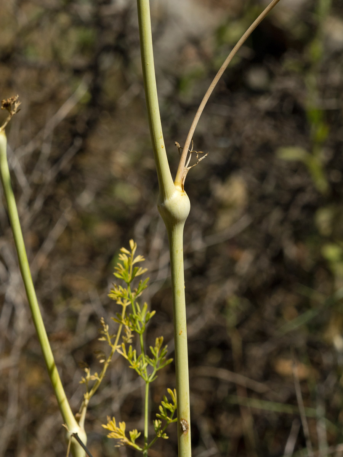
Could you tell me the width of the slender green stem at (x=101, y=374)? approx. 0.002 metres
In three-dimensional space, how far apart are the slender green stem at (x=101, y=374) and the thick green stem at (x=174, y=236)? approx. 0.083 metres
